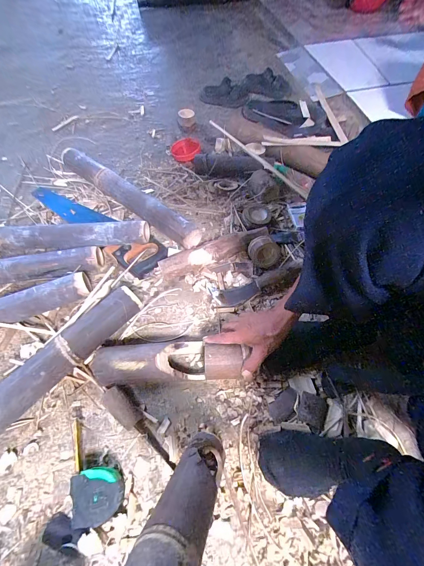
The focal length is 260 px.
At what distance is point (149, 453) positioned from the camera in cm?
49.0

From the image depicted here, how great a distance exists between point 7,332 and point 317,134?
1056 millimetres

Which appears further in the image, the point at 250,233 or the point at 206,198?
the point at 206,198

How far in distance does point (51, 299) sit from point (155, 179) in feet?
1.493

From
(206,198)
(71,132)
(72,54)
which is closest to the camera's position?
(206,198)

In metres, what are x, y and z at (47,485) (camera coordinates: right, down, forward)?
(-0.289, 0.354, 0.465)

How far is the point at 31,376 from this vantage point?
0.477 meters

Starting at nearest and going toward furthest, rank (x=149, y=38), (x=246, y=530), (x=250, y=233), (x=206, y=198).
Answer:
(x=246, y=530) → (x=250, y=233) → (x=206, y=198) → (x=149, y=38)

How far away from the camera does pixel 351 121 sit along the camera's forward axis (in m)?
0.962

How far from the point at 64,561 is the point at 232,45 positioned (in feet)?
5.491

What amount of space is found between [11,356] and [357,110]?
128.8cm

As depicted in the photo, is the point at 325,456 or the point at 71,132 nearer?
the point at 325,456

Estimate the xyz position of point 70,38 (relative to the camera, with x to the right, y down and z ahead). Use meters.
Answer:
(-0.543, -0.936, 1.016)

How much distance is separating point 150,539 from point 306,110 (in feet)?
3.846

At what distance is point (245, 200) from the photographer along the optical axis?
0.762m

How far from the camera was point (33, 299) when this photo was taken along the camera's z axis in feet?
1.843

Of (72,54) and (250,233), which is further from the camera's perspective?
(72,54)

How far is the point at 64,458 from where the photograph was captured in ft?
1.588

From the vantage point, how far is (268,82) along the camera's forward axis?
1009 mm

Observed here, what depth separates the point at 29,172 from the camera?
798 millimetres

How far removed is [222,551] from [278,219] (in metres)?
0.718

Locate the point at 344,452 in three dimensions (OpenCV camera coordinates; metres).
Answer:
(0.236, 0.302, 0.471)

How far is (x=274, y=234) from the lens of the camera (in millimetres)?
729
